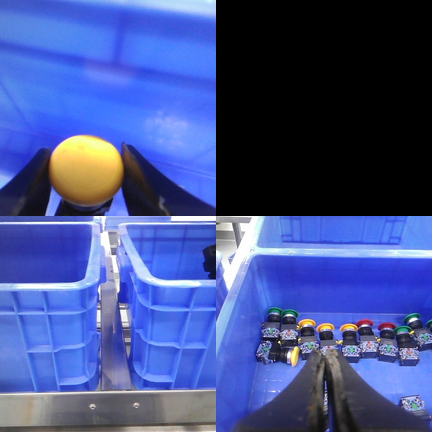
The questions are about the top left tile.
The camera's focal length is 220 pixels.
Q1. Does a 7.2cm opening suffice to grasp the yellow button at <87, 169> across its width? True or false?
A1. True

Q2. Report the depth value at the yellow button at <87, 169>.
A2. Depth: 8.7cm.

